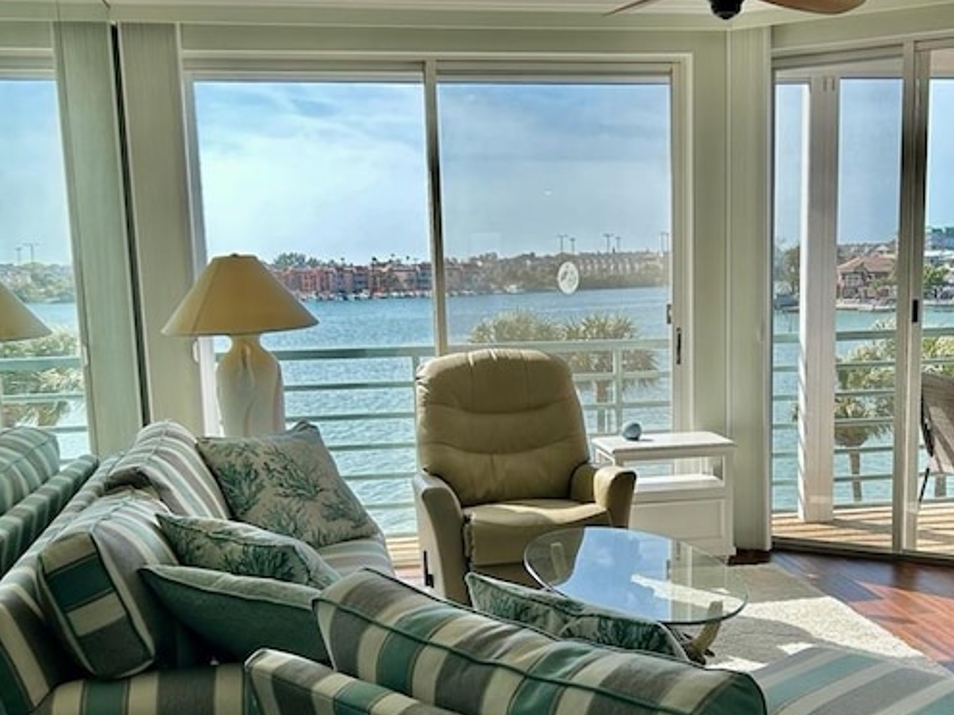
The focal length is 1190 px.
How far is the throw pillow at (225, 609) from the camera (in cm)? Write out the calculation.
Endpoints: (144, 572), (328, 661)
Actual size: about 39.9 cm
Apparent size = sqrt((328 - 144)^2 + (661 - 572)^2) = 204 px
Distance = focal length * actual size / apparent size = 1190 * 39.9 / 204 = 232.8 cm
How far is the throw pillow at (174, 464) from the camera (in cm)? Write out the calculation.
Endpoints: (107, 472), (229, 511)
Actual size: about 36.5 cm
Apparent size = sqrt((229 - 107)^2 + (511 - 472)^2) = 128 px
Distance = focal length * actual size / apparent size = 1190 * 36.5 / 128 = 339.3 cm
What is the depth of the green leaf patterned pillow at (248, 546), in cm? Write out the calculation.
Endpoints: (167, 543), (335, 571)
Actual size: about 36.1 cm
Apparent size = sqrt((335 - 167)^2 + (571 - 543)^2) = 170 px
Distance = focal length * actual size / apparent size = 1190 * 36.1 / 170 = 252.7 cm
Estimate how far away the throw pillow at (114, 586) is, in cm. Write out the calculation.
Endpoints: (100, 497), (141, 674)
Actual size: about 34.8 cm
Apparent size = sqrt((141 - 100)^2 + (674 - 497)^2) = 182 px
Distance = focal length * actual size / apparent size = 1190 * 34.8 / 182 = 227.5 cm
